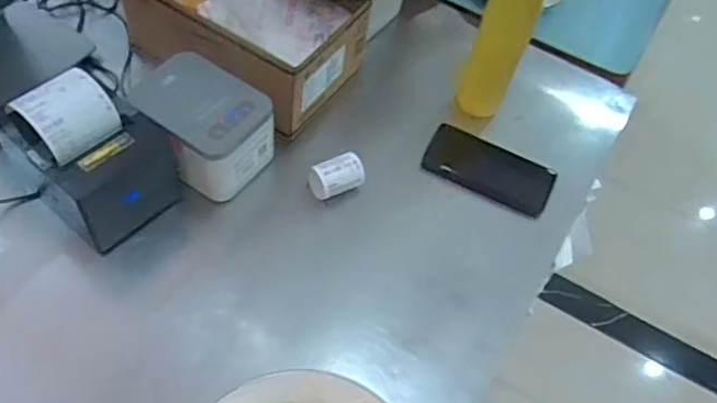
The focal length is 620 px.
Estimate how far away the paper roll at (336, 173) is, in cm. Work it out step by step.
Endpoints: (309, 187), (363, 165)
Actual size ~ 7.0 cm
Apparent size = sqrt((363 - 309)**2 + (187 - 165)**2) = 58 px
Distance from the camera = focal length * actual size / apparent size = 620 * 7.0 / 58 = 74.8 cm
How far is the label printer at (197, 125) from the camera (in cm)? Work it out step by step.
Endpoints: (157, 67), (259, 174)
Actual size ~ 17.5 cm
Apparent size = sqrt((259 - 157)**2 + (174 - 67)**2) = 148 px
Distance from the camera = focal length * actual size / apparent size = 620 * 17.5 / 148 = 73.3 cm
